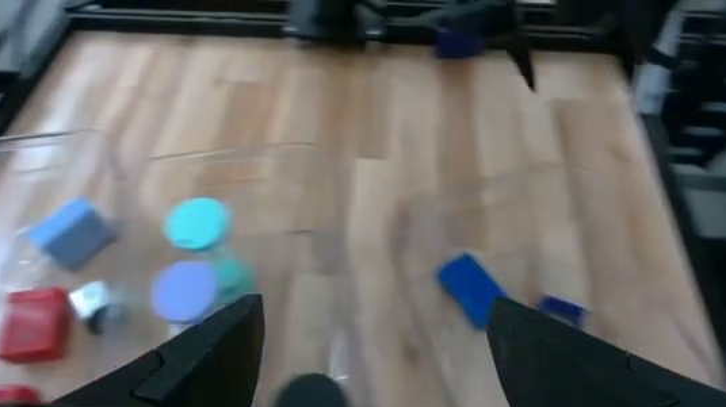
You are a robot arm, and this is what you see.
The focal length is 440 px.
### Would shifting the gripper to the left, as the camera sees it, shrink its sideways misalignment with the red plug block at (33, 340)?
yes

### If tape were laid horizontally from the left edge of the picture, which would it reach using less tape, the red plug block at (33, 340) or the blue block at (470, 284)?
the red plug block

